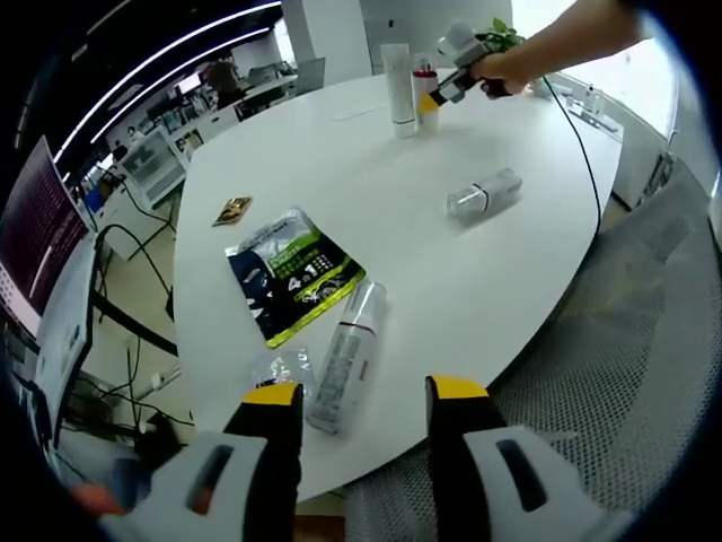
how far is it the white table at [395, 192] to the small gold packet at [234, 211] Best guess: 26.0cm.
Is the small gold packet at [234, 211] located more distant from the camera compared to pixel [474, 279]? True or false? true
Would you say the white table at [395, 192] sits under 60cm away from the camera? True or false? true
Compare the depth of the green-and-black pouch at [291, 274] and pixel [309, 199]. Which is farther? That's pixel [309, 199].
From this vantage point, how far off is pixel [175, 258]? 31.5cm or so.
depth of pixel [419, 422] Depth: 15.1cm.
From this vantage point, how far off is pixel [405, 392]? Roughly 16.7cm from the viewpoint.
